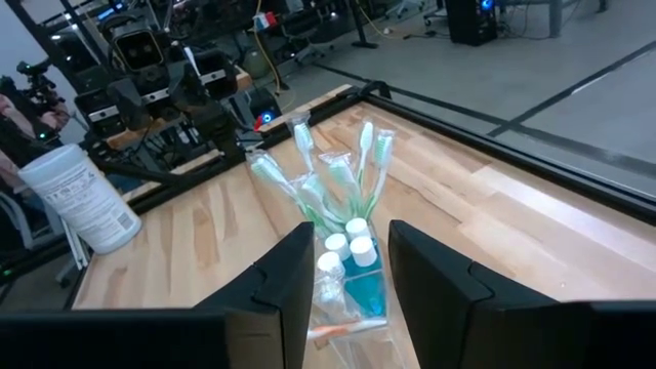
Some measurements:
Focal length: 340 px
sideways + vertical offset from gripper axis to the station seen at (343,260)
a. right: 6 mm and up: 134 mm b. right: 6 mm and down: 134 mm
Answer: b
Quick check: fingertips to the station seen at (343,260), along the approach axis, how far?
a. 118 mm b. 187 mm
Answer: b
